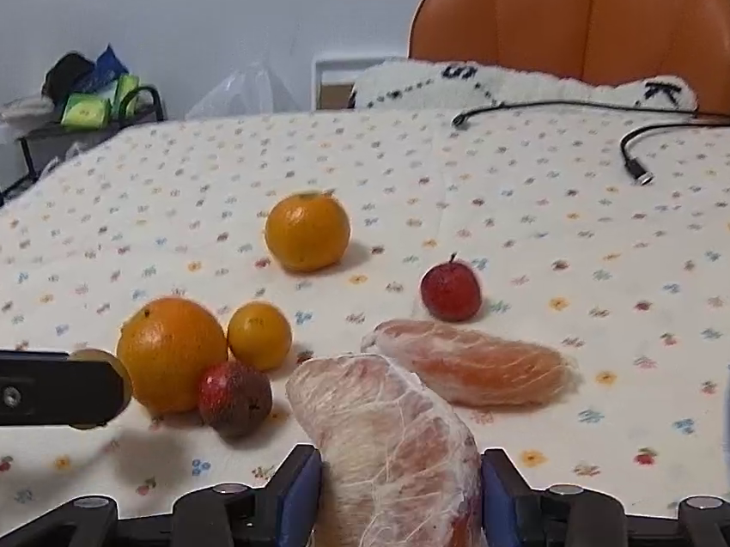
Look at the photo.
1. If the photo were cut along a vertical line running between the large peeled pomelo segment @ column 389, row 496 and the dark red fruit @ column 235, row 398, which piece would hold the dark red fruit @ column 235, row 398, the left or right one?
left
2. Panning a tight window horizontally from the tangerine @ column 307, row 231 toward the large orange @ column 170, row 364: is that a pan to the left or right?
left
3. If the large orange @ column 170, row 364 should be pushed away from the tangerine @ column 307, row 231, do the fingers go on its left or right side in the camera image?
right
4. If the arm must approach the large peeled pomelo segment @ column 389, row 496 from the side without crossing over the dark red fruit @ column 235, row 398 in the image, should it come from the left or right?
right
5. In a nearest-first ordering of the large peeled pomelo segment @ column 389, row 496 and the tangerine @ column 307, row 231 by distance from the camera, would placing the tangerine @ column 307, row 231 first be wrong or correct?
wrong
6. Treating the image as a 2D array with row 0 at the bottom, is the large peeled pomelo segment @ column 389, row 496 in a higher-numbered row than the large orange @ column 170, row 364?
no
